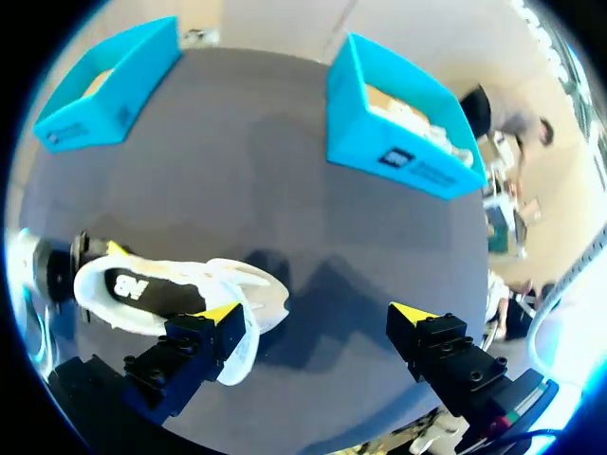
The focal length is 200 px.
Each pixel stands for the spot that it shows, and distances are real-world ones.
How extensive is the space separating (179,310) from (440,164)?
49.5 centimetres

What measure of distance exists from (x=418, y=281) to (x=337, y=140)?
32.3 centimetres

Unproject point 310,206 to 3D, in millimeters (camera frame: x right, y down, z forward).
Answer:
(-10, -43, 319)

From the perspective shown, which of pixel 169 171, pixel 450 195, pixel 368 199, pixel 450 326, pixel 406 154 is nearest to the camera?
pixel 450 326

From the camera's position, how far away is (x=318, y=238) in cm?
31.5

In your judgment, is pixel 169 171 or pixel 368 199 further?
pixel 368 199

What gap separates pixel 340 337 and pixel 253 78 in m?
0.541

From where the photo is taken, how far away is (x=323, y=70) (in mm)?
393

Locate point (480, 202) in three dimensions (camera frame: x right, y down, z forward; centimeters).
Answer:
(62.2, -11.7, 56.6)

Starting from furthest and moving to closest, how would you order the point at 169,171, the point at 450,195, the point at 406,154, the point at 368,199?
the point at 450,195 > the point at 368,199 > the point at 406,154 > the point at 169,171

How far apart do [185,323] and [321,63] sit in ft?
1.974

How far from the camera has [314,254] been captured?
0.309 meters

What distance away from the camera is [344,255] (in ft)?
1.073

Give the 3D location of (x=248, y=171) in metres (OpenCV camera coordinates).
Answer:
(-0.107, -0.098, 0.292)

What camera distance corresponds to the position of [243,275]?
0.714ft

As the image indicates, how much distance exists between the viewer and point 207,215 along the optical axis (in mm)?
261

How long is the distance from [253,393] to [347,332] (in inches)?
7.67

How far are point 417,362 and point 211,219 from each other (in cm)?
28.9

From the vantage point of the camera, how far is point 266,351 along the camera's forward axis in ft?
0.848

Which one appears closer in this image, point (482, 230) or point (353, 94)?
point (353, 94)

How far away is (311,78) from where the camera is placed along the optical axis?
37.2 centimetres

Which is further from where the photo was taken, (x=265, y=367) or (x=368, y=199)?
(x=368, y=199)

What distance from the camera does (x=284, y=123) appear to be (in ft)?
1.071
